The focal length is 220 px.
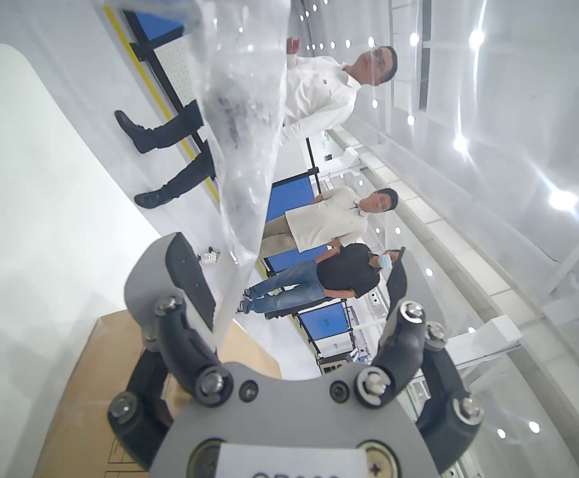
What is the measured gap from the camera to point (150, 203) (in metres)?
1.320

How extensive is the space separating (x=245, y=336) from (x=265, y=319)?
8.584 feet

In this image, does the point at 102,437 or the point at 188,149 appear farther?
the point at 188,149

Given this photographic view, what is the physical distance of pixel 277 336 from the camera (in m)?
3.020

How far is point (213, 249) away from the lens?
2043 mm

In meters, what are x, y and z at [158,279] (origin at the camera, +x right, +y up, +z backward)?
(-0.050, -0.015, -0.078)

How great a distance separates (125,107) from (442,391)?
2.019 m

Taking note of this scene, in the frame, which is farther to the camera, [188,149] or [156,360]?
[188,149]

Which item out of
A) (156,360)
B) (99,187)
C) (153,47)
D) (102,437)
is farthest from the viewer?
(153,47)

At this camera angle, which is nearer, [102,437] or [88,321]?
[102,437]

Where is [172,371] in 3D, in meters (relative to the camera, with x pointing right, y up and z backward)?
(-0.036, -0.039, -0.062)

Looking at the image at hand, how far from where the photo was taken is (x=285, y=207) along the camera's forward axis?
2.792 meters

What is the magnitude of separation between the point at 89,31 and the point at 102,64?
0.218 m

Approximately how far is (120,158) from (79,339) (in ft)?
4.471

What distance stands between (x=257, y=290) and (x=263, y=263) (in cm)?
94.5

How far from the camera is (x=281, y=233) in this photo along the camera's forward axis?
192.5cm

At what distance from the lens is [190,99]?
1.970m

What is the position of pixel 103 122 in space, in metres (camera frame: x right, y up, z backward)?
(-1.095, 0.669, -1.167)

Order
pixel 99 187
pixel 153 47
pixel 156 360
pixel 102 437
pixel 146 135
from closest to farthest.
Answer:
pixel 156 360, pixel 102 437, pixel 99 187, pixel 146 135, pixel 153 47

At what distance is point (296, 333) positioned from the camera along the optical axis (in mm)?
4127

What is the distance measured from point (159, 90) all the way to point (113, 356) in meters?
2.485

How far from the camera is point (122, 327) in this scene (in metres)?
0.267

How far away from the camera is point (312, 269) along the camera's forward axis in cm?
200.0
